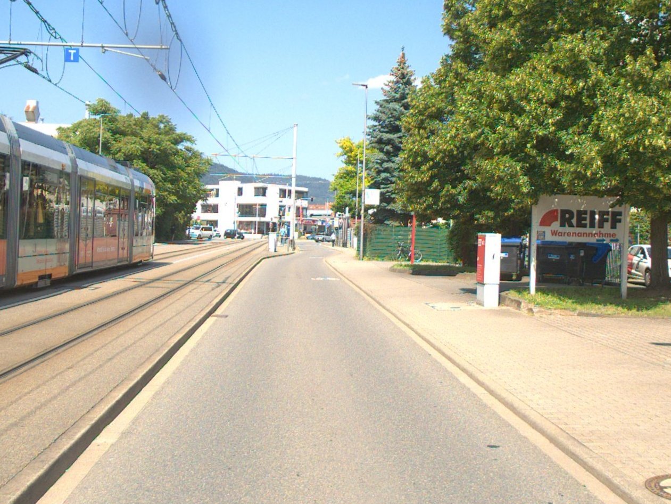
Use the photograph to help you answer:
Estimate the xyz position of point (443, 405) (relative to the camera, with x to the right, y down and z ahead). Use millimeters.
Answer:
(1003, 1358, 8036)

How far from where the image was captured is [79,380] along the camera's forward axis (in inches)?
313

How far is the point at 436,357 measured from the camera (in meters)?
11.1

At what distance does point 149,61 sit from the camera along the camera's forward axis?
19.0 metres

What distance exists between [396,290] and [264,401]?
15207mm

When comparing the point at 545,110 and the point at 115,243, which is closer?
the point at 545,110

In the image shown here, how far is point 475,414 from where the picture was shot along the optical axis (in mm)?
7680

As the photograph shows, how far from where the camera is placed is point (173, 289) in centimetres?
2012

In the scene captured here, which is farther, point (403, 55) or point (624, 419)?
point (403, 55)

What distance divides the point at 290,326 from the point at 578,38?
812 cm

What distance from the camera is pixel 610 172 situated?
1661 cm

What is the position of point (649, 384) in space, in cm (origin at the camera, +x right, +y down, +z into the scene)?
(322, 129, 891)

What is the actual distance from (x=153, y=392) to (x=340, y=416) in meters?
2.04

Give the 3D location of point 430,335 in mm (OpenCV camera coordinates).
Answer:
(1428, 1198, 12966)

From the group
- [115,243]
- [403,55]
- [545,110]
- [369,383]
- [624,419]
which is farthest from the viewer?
[403,55]

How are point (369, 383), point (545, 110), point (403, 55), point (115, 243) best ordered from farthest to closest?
point (403, 55) → point (115, 243) → point (545, 110) → point (369, 383)

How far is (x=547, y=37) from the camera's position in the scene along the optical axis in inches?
770

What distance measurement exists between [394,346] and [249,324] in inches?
135

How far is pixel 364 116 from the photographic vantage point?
46752 mm

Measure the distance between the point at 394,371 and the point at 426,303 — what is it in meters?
8.59

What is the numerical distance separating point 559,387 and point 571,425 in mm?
1867

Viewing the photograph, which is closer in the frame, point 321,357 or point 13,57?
point 321,357

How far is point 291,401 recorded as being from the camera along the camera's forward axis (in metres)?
7.87
